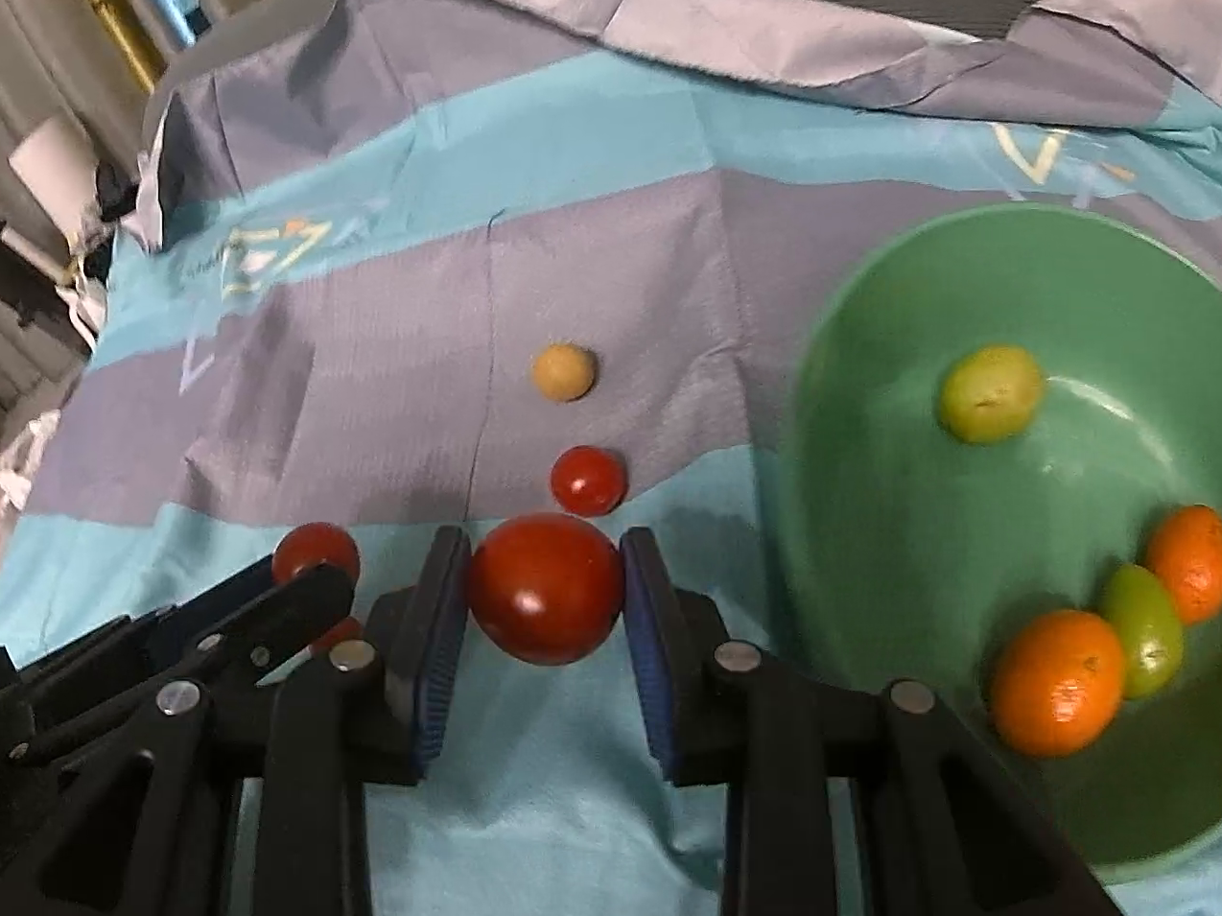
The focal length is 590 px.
(1) Which direction, left or right, should a viewer glance to move from the green-yellow fruit at (990, 391) over to the small red tomato at (589, 481) in this picture?
Solution: left
(2) Which word wrongly describes where the green-yellow fruit at (990, 391) is relative to the yellow fruit at (563, 372), right or left?
Solution: left
(3) If you crop this photo a little at a time from the top edge, which of the larger red tomato at (546, 586) or the green-yellow fruit at (990, 391) gets cut off first?
Solution: the green-yellow fruit
